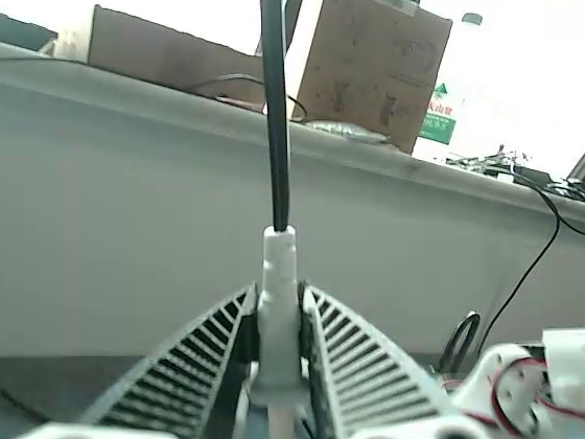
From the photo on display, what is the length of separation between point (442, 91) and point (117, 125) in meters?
0.41

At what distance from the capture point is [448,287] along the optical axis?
644 millimetres

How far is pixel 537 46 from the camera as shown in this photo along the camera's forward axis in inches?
36.63

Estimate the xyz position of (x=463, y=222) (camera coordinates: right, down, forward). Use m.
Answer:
(0.224, 0.003, 0.620)

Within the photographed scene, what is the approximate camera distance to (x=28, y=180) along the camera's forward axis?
0.40 m

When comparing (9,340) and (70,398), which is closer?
(70,398)

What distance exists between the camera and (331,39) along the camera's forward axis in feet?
1.71

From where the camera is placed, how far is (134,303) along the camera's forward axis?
0.47 metres

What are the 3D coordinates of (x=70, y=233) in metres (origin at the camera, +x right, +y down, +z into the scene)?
(-0.199, 0.013, 0.423)

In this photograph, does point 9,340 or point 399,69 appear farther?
point 399,69

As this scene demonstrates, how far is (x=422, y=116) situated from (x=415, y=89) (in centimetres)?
3.6

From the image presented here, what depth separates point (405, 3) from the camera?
0.54 m

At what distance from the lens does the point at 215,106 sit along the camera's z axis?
0.43 meters

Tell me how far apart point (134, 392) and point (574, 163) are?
47.21 inches

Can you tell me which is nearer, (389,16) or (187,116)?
(187,116)

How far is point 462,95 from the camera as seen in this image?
0.64 metres

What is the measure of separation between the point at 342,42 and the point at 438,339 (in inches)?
16.40
